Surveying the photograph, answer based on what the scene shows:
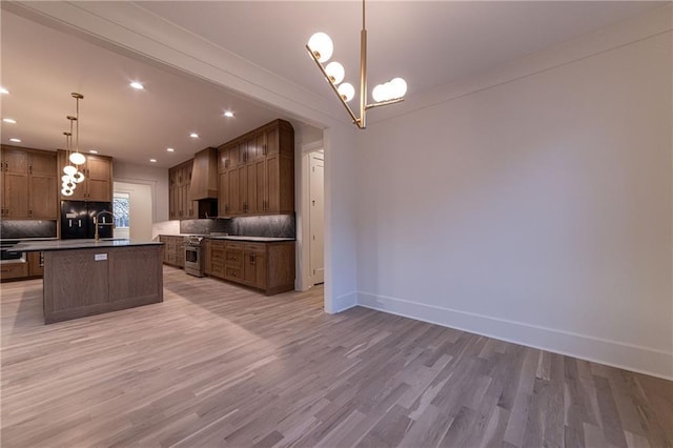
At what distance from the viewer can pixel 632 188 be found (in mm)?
2170

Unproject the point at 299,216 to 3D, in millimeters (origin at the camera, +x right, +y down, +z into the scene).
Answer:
(-679, -143, 4766)

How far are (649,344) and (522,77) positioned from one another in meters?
2.58

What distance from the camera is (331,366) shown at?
7.38 ft

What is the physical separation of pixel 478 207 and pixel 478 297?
100 cm

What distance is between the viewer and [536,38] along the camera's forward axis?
2.35 meters

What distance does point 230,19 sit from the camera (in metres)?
2.13

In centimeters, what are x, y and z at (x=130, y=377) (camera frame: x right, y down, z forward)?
(-166, 123, 212)

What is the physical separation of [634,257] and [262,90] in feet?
12.3

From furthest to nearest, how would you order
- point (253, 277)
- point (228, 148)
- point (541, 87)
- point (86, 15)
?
point (228, 148), point (253, 277), point (541, 87), point (86, 15)

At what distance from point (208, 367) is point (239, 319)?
115 centimetres

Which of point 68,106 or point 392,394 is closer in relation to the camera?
point 392,394

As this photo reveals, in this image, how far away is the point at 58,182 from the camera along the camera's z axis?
6316 millimetres

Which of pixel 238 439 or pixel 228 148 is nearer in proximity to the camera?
pixel 238 439

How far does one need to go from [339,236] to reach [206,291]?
2.82m

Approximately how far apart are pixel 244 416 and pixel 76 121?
5.67 metres

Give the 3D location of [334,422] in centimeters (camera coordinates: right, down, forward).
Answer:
(-1, 123, 163)

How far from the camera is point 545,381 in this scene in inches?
80.0

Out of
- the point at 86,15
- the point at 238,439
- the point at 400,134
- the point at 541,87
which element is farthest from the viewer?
the point at 400,134

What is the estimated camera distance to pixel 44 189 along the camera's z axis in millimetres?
6234

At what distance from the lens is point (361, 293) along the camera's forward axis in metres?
3.96

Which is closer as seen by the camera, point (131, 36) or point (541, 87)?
point (131, 36)

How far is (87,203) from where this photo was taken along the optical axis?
6.71 meters
